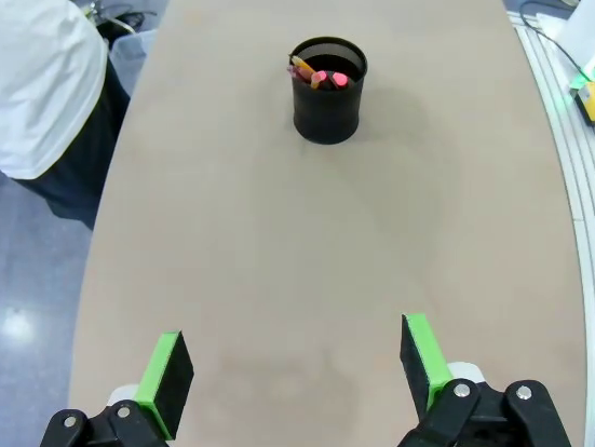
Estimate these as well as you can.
Query: Are the camera and pixel (349, 356) separated by more than 600 millimetres? True or false?
Result: False
Query: How far into the scene is pixel (593, 203), counting from the camera? No need to be exact.
Result: 566 millimetres
Query: Measure how far pixel (417, 108) and pixel (349, 356) are from each other. No need to be exact.
Result: 320 millimetres
Query: Any idea how far pixel (593, 203) is from pixel (334, 210)? No need to be exact.
Result: 513 millimetres
